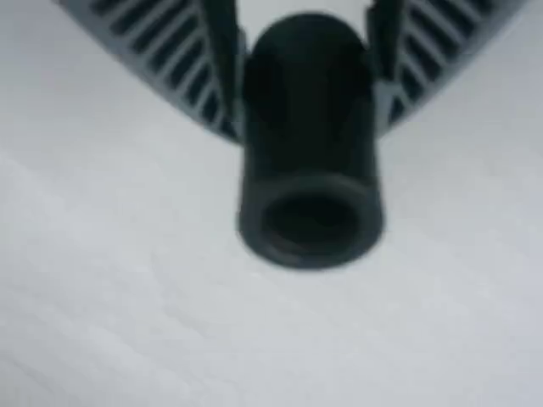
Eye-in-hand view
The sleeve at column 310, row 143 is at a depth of 0.071 m.
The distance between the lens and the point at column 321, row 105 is 0.075 m.
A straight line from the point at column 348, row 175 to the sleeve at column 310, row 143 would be 0.009 m long.
